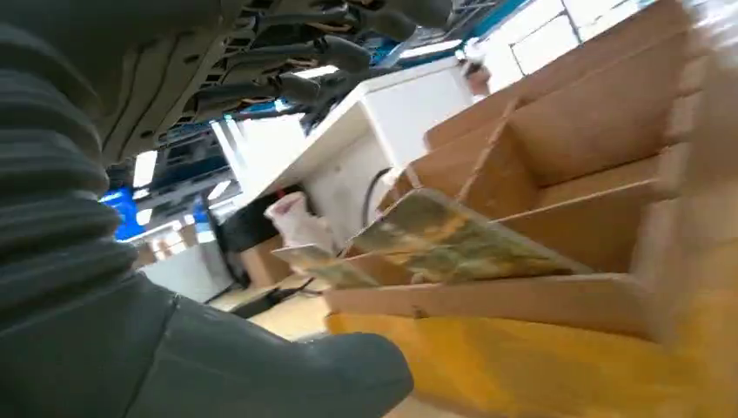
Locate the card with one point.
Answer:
[453,239]

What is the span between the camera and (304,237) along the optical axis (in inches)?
34.77
